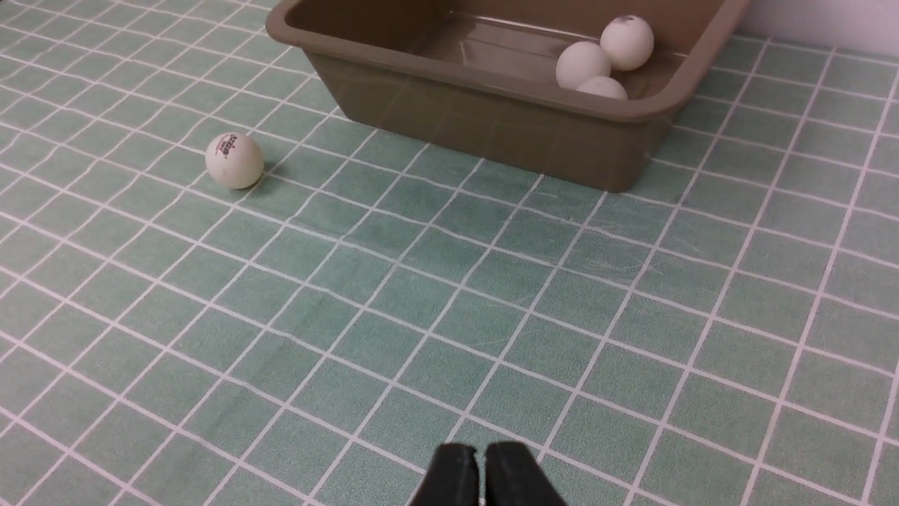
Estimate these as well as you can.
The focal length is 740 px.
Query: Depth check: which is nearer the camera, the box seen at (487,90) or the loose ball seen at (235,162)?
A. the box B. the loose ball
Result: A. the box
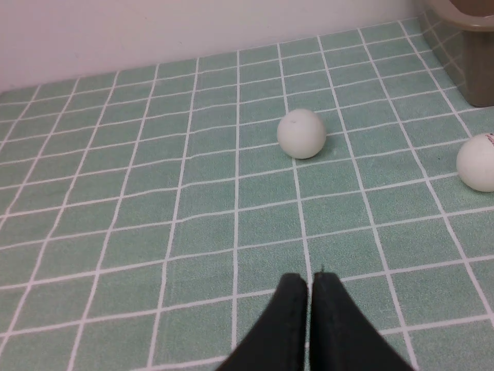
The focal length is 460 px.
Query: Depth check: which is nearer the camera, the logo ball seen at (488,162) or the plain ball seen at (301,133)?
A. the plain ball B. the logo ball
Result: B. the logo ball
